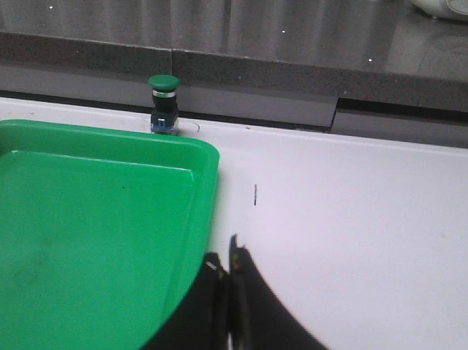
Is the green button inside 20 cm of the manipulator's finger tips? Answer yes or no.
No
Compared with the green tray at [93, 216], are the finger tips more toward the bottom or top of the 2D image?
Bottom
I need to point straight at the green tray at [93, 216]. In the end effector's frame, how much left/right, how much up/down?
Left by 12.1 cm, then down by 8.6 cm
